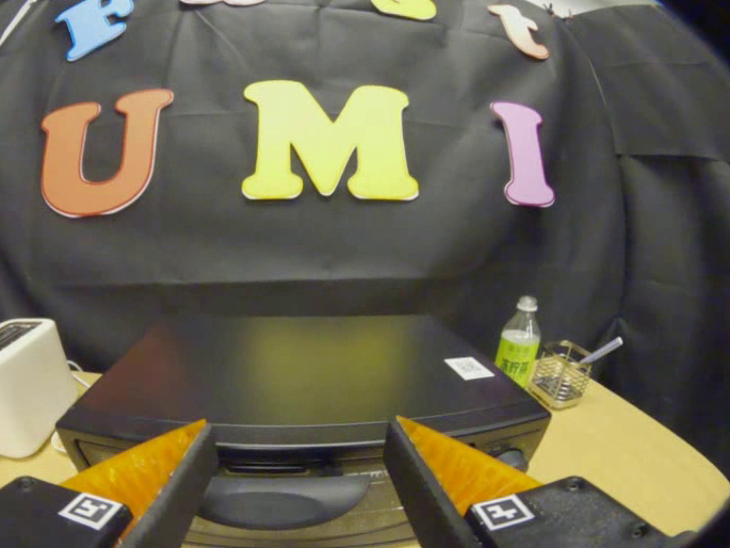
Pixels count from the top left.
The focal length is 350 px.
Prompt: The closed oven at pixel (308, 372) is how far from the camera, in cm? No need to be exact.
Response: Maybe 25 cm.

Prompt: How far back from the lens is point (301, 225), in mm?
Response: Maybe 640 mm.

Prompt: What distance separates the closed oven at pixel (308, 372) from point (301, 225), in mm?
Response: Roughly 438 mm.

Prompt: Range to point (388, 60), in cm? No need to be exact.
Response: Somewhere near 68 cm.

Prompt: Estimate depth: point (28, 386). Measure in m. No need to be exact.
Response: Estimated at 0.26 m.

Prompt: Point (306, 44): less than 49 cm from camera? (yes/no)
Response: No

